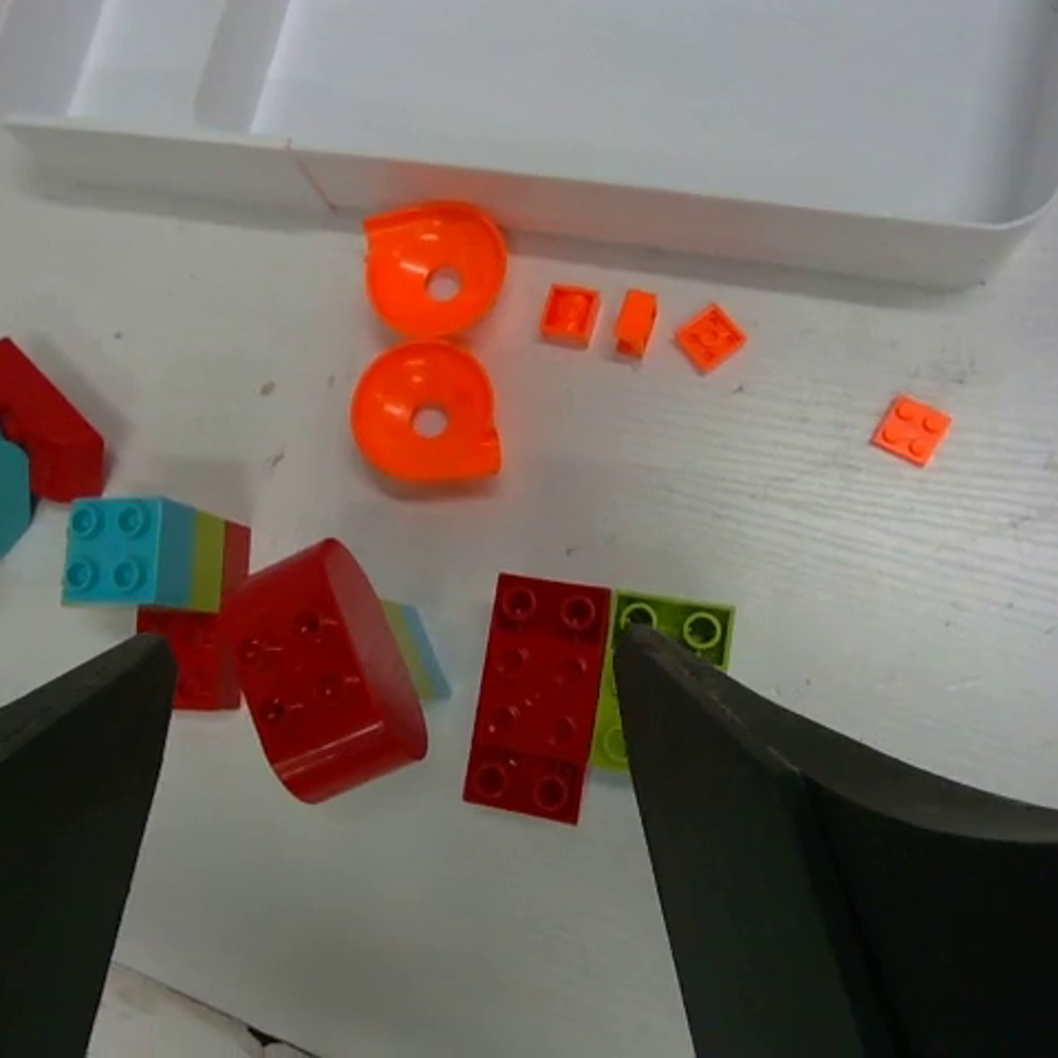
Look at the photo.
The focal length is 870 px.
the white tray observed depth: 10.6 inches
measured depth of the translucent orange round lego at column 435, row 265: 11.5 inches
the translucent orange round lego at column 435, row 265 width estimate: 1.9 inches
